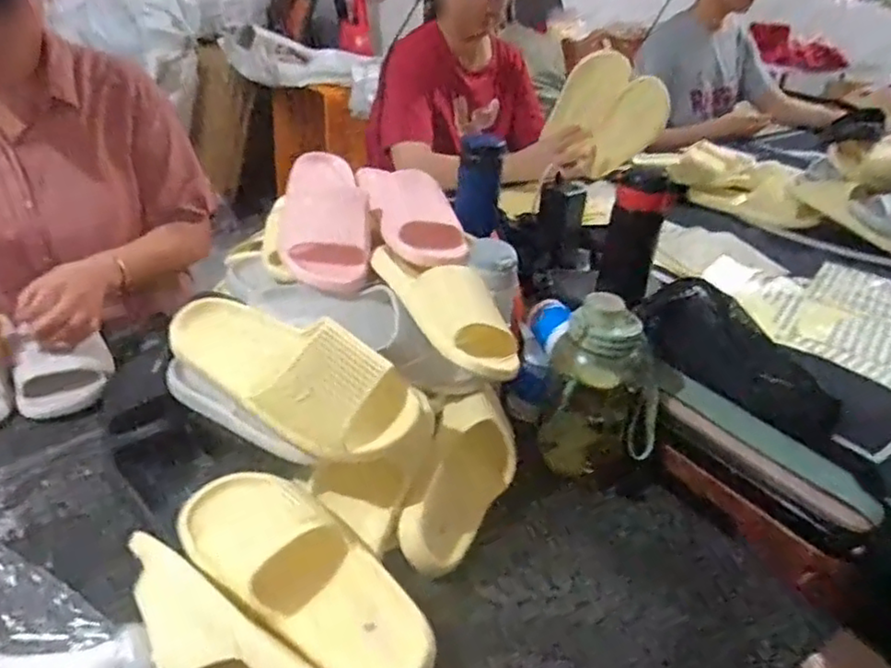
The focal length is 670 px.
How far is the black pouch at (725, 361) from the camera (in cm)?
78.4
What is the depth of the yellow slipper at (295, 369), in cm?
61.6
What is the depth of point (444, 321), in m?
0.686
